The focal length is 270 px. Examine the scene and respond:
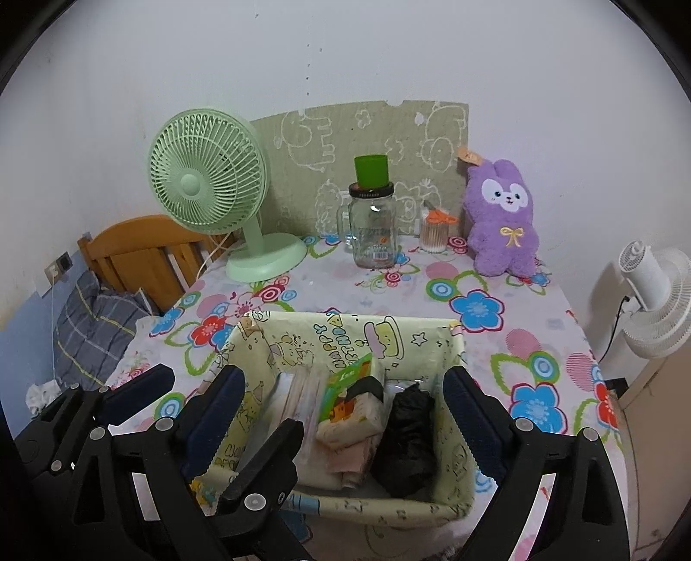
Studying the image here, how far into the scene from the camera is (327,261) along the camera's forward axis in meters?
0.497

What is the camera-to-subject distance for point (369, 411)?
0.174m

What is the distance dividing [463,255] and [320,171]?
332mm

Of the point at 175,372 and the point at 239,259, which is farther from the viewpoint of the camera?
the point at 239,259

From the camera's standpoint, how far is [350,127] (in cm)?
43.7

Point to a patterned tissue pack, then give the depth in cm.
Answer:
(350, 414), 18.0 cm

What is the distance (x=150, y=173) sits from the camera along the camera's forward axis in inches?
12.61

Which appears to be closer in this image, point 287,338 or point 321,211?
point 287,338

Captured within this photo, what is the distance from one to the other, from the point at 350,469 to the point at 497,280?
14.56 inches

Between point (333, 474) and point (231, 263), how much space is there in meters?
0.442

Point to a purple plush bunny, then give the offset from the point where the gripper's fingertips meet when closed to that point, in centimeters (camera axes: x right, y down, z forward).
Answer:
[503,215], offset (26.2, -16.8, 23.6)

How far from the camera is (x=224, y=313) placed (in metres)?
0.409

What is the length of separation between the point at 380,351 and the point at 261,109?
20.51 inches

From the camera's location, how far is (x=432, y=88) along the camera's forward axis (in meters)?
0.355

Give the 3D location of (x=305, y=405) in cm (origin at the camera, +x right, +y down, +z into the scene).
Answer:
(-3.2, 9.3, 21.1)

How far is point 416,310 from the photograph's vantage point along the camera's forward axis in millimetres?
364

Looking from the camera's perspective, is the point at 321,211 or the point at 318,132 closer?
the point at 318,132

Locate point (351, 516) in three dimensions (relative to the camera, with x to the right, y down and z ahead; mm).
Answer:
(4, 115, 103)

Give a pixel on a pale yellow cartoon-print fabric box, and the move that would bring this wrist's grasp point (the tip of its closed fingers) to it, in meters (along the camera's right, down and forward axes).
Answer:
(410,341), offset (0.056, 0.002, 0.090)

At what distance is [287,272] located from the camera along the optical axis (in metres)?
0.482
